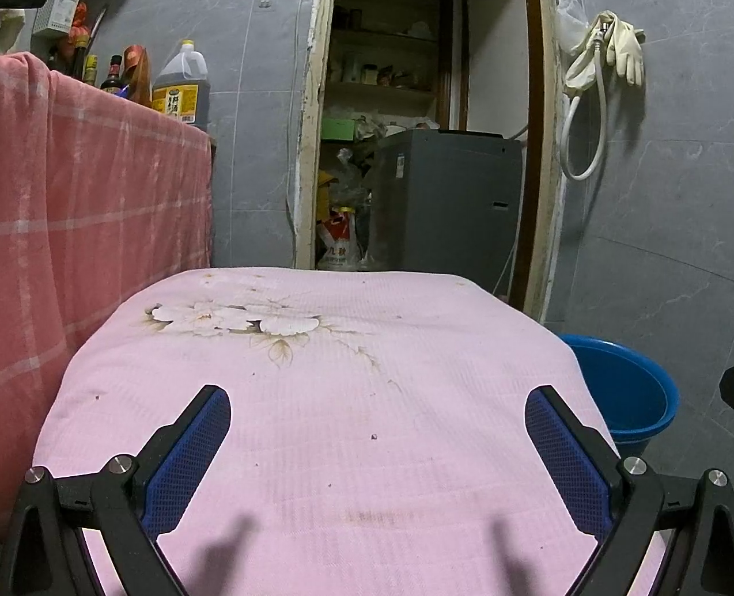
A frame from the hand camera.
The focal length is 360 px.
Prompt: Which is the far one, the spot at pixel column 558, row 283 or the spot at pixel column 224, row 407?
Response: The spot at pixel column 558, row 283

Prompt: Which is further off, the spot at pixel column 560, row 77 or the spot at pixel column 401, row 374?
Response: The spot at pixel column 560, row 77

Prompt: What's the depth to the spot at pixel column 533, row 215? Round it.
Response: Roughly 101 centimeters

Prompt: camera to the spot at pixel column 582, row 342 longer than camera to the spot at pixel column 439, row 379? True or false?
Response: True

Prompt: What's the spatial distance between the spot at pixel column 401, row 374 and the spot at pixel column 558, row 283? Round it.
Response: Roughly 97 centimeters

